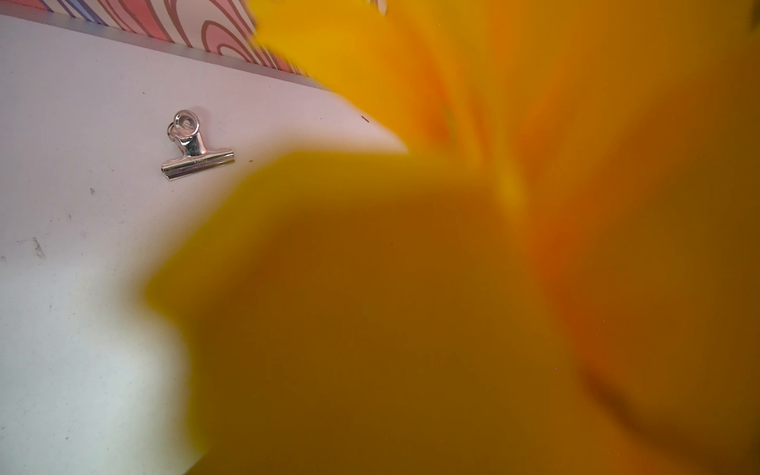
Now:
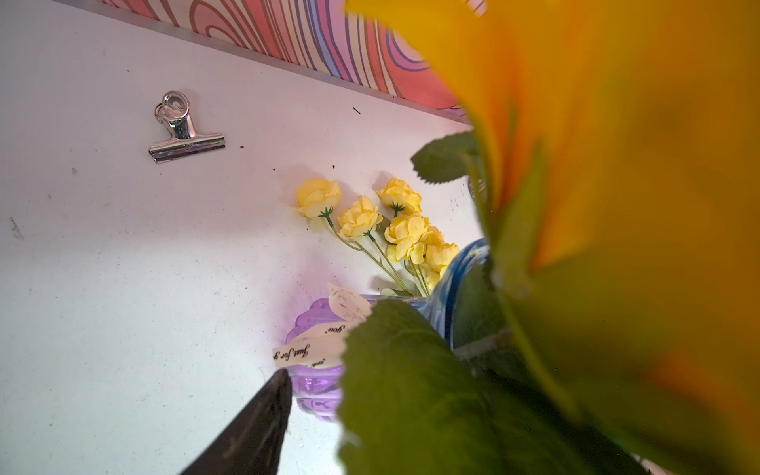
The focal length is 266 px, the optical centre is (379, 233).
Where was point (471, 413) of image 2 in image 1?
moved
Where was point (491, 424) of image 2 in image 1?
moved
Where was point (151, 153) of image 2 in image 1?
[163, 171]
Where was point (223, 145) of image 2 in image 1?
[233, 160]
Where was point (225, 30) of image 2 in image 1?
[236, 47]
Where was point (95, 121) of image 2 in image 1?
[112, 143]
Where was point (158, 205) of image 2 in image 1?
[170, 221]
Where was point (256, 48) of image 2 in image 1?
[265, 63]
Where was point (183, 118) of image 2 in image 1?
[193, 135]
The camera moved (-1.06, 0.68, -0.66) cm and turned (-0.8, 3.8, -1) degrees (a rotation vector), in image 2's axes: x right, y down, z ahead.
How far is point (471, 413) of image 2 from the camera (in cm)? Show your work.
Same point in image 1: it moved, so can't triangulate
Depth by eye ≈ 7.5 cm
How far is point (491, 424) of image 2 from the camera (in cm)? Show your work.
Same point in image 1: it moved, so can't triangulate
Depth by eye ≈ 7.5 cm
